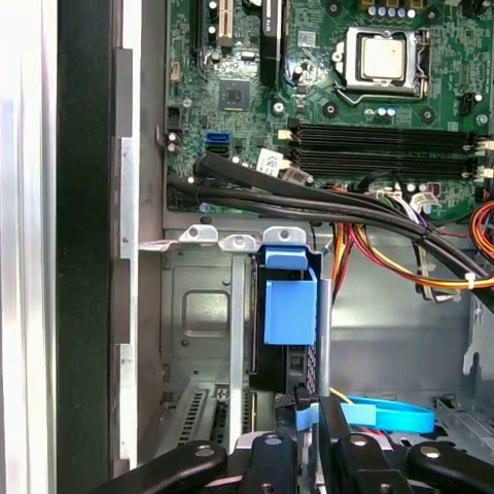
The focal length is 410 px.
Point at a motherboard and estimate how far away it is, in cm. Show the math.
Pixel: (314, 93)
Endpoints: (167, 104), (489, 109)
Apparent size = sqrt((489 - 167)**2 + (109 - 104)**2) = 322 px
Real size ~ 24.5 cm
Distance = focal length * real size / apparent size = 410 * 24.5 / 322 = 31.2 cm
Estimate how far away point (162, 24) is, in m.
0.28
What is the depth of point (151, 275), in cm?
27.8
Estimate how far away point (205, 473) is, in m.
0.10
